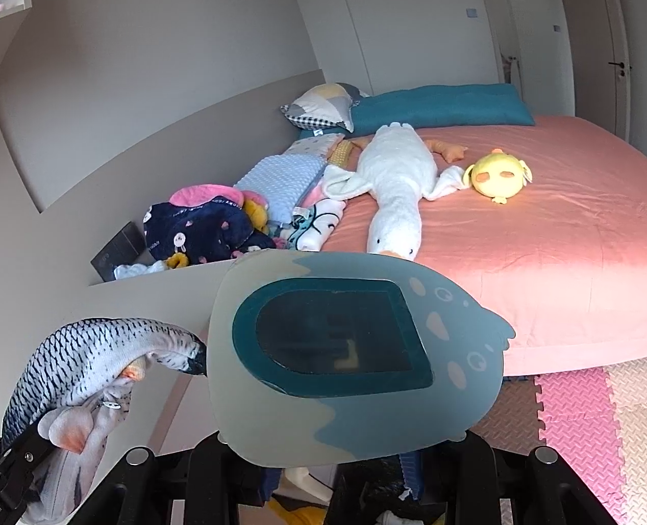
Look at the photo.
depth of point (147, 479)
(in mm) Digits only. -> 54
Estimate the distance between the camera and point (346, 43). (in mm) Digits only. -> 2270
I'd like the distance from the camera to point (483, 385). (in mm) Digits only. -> 80
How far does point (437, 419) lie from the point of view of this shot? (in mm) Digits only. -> 71
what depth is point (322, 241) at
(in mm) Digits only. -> 874
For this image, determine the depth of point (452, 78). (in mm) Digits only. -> 2278
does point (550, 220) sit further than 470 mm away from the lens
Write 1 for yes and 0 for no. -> 1
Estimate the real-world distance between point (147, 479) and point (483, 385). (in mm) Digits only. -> 97
